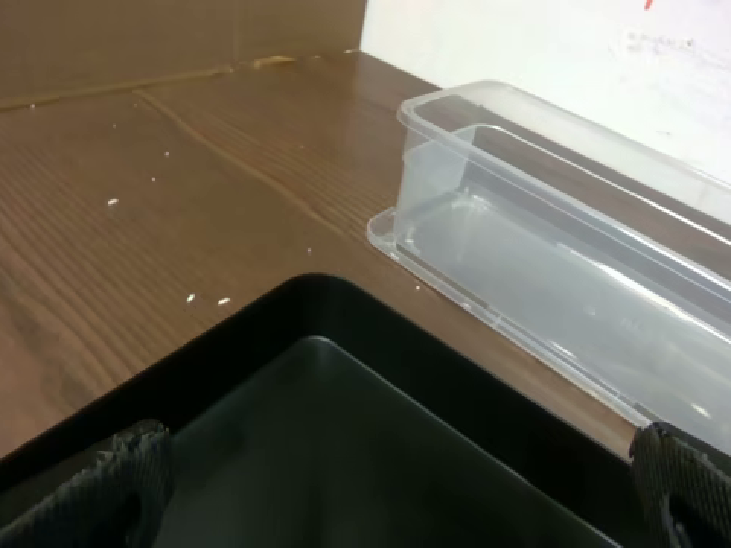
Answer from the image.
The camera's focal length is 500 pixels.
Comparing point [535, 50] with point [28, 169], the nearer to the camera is point [28, 169].
